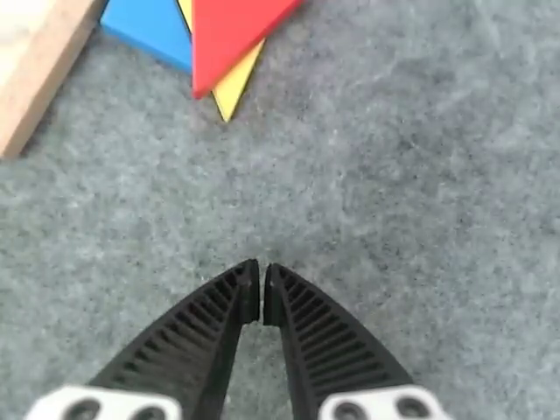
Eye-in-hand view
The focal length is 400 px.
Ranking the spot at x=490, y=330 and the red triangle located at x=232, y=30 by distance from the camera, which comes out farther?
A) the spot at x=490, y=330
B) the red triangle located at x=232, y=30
A)

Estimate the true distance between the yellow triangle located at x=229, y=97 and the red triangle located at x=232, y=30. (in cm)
2.1 cm

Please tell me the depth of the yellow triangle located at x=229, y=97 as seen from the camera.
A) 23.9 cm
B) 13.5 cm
B)

